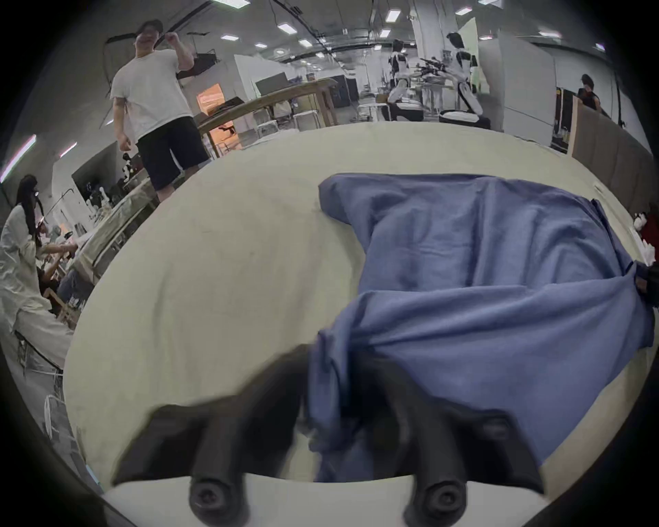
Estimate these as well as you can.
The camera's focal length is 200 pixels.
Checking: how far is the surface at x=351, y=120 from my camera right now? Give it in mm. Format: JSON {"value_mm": 3179}
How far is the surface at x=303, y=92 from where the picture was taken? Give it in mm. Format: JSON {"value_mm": 1086}
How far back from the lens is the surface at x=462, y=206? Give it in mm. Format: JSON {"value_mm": 172}
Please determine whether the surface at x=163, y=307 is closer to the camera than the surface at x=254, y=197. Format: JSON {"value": true}
